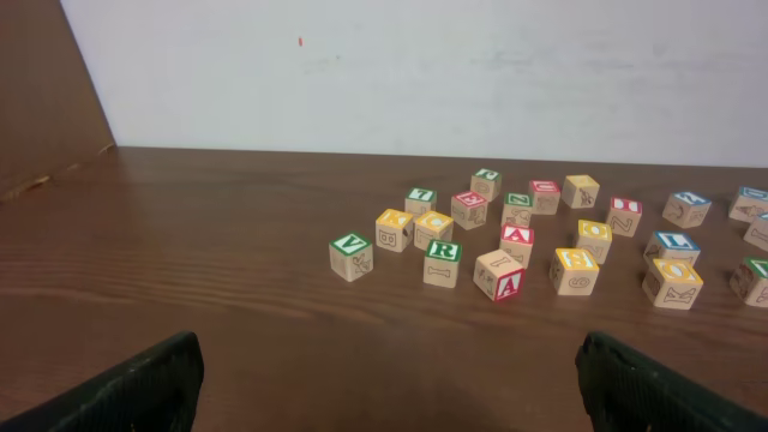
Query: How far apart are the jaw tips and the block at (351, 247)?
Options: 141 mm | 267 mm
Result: 267 mm
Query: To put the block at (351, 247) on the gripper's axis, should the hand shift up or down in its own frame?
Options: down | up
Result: down
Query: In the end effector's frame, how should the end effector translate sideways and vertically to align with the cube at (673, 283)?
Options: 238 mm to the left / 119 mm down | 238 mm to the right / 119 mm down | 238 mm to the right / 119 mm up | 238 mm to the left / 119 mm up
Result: 238 mm to the right / 119 mm down
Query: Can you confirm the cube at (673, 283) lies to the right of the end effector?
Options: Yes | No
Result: Yes
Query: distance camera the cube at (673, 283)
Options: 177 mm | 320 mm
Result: 320 mm
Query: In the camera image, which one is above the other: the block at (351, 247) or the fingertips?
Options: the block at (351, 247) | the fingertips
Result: the block at (351, 247)
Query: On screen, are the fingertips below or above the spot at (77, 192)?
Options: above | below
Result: below
